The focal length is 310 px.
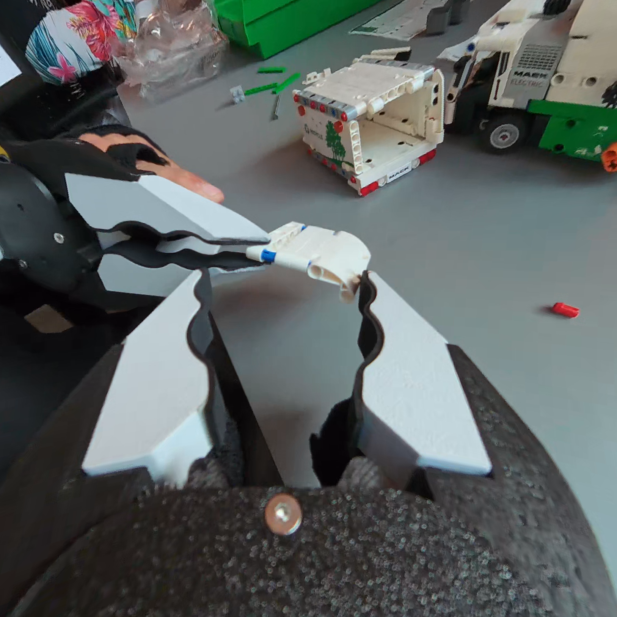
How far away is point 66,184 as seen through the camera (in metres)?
0.139

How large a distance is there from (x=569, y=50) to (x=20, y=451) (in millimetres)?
422

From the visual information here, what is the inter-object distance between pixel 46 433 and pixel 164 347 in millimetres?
32

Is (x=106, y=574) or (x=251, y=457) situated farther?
(x=251, y=457)

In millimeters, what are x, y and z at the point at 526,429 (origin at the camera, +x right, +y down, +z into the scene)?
(47, 26, 71)

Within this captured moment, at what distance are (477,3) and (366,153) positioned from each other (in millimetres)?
351

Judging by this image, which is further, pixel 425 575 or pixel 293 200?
pixel 293 200

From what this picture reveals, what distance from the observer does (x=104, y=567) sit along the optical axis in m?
0.043

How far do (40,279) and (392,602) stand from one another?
223 millimetres

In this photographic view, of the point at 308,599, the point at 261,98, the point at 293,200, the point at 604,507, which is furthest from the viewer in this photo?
the point at 261,98

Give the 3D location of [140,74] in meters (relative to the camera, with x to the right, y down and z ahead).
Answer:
(-0.277, -0.383, 0.475)

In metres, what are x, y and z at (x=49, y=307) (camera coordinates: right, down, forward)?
(-0.293, -0.001, 0.325)

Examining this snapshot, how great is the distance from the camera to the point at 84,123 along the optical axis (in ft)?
2.742

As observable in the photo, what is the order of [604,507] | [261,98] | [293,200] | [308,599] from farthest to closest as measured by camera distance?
[261,98] → [293,200] → [604,507] → [308,599]

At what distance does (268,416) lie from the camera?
173mm

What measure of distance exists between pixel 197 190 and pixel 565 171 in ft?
0.828

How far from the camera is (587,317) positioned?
0.171 m

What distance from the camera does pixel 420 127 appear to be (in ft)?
0.819

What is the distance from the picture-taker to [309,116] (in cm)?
26.4

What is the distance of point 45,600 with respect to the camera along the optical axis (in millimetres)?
39

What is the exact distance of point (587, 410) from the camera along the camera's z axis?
149mm

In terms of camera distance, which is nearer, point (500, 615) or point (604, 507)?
point (500, 615)

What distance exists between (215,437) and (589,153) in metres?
0.281
